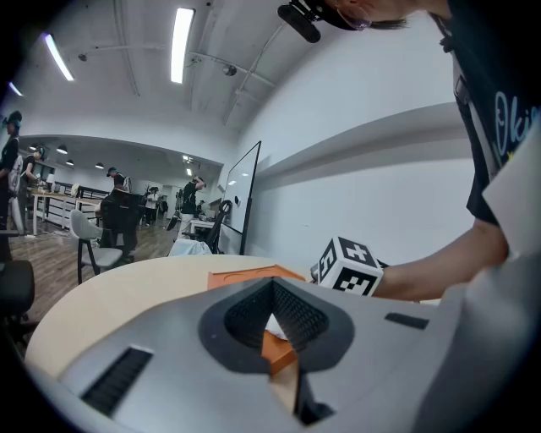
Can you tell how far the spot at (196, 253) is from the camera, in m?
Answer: 1.12 m.
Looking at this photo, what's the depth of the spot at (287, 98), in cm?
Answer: 111 cm.
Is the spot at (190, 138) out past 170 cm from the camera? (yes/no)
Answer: Yes.
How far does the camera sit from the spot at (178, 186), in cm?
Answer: 440 cm.
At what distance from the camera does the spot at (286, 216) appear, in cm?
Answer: 110 cm.
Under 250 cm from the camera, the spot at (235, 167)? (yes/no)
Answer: Yes.
